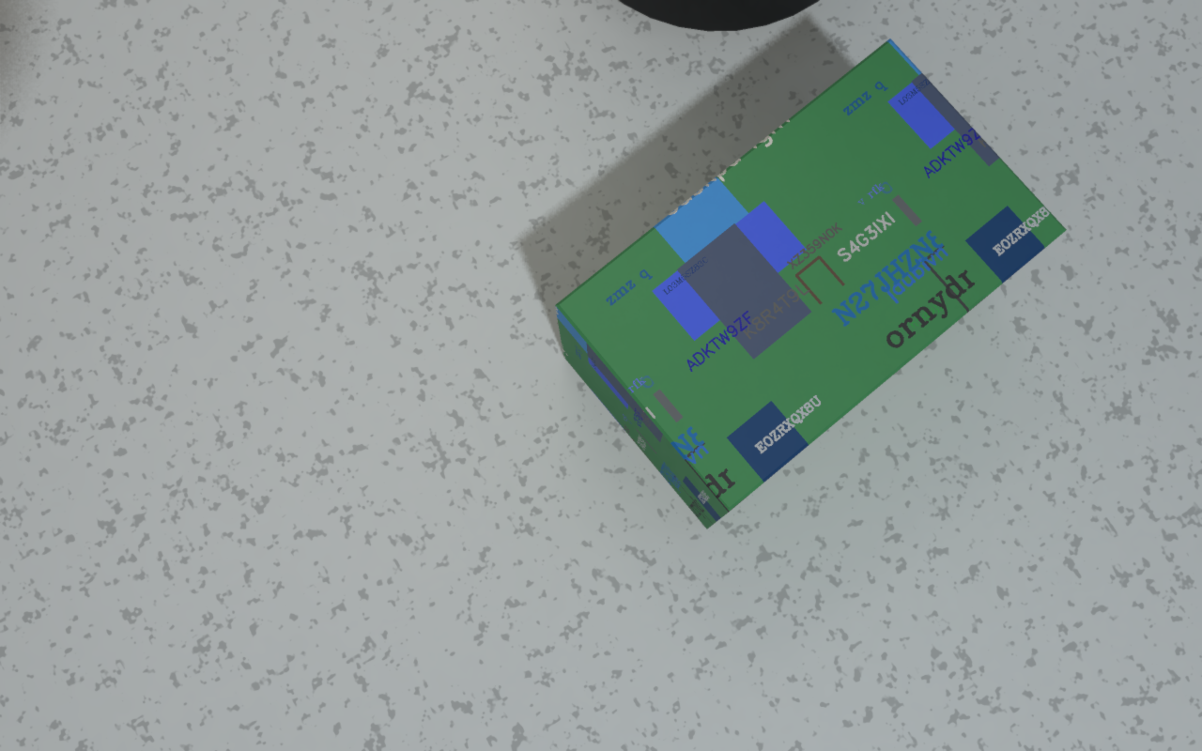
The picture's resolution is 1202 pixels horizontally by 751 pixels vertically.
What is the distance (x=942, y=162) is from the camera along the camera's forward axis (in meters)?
0.34

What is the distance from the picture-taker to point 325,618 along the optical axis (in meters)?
0.40

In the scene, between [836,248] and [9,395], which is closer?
[836,248]

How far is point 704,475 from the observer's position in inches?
13.00

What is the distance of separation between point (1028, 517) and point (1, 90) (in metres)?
0.36

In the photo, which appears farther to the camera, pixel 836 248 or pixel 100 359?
pixel 100 359

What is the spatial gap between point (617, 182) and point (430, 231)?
0.206ft

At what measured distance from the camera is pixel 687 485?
0.36m

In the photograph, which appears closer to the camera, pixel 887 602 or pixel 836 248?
pixel 836 248

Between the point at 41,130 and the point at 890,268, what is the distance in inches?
10.95

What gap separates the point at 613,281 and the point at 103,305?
179 millimetres

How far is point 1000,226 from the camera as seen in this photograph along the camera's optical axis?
34.2 cm

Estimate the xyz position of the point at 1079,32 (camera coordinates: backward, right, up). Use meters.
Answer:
(-0.429, 0.159, 0.114)

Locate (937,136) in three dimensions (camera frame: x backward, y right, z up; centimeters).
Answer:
(-34.6, 9.0, 6.4)

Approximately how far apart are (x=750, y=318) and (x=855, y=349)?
28mm

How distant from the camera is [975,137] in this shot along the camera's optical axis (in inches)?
13.63

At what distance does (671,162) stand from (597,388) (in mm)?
84

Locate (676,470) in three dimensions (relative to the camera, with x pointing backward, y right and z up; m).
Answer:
(-0.362, 0.021, -0.027)

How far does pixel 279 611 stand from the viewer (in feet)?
1.30

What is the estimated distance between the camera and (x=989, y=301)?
41.3cm

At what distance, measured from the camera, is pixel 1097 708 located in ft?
1.28
